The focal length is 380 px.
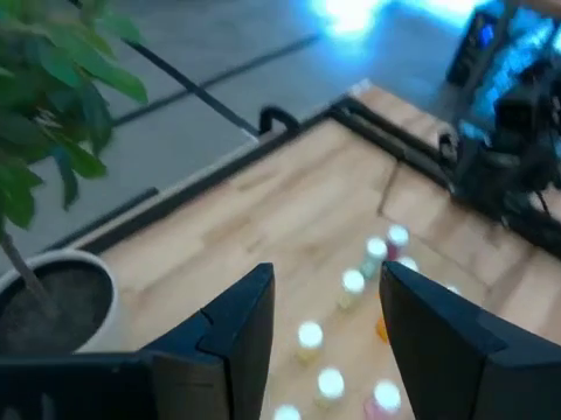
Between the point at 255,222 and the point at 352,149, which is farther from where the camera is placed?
the point at 352,149

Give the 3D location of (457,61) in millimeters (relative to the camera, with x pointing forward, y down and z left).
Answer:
(2534, -1015, -1207)

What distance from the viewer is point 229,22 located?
9.865 feet

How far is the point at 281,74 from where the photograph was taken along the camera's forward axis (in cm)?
255.7

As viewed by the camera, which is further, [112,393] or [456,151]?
[456,151]

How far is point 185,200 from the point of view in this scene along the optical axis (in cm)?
66.4

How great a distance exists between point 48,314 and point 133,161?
1.687 m

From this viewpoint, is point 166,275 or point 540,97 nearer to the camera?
point 540,97

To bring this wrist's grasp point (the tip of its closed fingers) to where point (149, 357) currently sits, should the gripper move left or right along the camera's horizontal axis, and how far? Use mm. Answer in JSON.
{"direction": "left", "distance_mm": 26}

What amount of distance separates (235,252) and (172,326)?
14.6cm

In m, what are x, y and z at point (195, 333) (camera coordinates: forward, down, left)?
(0.066, 0.021, 0.015)

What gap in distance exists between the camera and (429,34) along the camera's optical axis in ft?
10.130

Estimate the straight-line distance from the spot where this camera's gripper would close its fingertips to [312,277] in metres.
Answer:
0.483

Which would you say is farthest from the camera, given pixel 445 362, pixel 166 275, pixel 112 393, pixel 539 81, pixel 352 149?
pixel 352 149

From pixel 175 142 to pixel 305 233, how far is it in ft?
5.265

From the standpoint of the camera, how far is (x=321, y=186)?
2.334 feet

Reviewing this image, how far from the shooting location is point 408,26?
316.1 cm

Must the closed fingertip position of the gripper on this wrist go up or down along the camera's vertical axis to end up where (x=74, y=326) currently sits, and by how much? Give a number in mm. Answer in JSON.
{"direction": "down", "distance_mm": 100}

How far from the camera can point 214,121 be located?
7.189 feet

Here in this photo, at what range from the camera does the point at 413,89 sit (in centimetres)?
252.3

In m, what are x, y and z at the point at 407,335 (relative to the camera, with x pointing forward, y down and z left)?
(0.085, 0.029, -0.029)

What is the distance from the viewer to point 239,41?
9.237 feet

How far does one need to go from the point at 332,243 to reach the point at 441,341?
56.1 cm

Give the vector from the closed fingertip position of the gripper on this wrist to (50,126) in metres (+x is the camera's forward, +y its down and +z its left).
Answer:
(0.125, -0.071, 0.153)

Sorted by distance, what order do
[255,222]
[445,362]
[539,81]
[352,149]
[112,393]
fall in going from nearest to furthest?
1. [112,393]
2. [445,362]
3. [539,81]
4. [255,222]
5. [352,149]

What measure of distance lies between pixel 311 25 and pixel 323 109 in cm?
256.0

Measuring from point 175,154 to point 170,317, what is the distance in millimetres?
1592
